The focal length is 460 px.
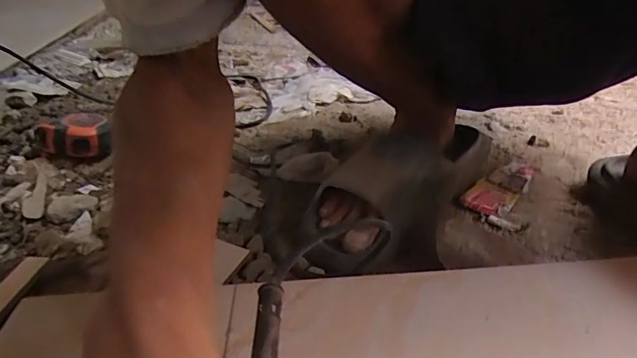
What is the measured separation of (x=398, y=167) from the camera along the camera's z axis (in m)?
0.485

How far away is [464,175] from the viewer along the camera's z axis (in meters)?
0.556

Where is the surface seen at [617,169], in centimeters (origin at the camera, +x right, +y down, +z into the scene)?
(32.0, -1.0, 49.3)

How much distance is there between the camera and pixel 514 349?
0.269 metres

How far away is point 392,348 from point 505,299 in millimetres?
84

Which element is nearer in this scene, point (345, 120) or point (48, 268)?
point (48, 268)

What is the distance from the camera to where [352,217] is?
1.596ft

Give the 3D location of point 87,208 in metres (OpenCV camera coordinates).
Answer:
(-0.272, 0.035, 0.543)

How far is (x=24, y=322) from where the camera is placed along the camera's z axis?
303mm

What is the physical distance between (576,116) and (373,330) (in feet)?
1.903

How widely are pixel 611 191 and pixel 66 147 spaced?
2.173ft

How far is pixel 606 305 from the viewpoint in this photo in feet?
0.945

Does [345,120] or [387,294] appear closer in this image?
[387,294]

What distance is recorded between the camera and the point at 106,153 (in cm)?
65.8

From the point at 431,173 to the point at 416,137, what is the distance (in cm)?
4.2

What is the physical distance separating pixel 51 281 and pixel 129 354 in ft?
1.187

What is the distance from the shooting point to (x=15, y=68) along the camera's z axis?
979 millimetres

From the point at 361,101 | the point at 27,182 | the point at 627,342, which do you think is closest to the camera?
the point at 627,342

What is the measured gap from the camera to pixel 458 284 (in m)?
0.306

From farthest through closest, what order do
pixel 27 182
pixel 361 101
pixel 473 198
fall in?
pixel 361 101 → pixel 27 182 → pixel 473 198

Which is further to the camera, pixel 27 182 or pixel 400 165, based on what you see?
pixel 27 182

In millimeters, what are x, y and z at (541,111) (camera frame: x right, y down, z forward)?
(347, -106, 719)

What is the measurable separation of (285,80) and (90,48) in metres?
0.573
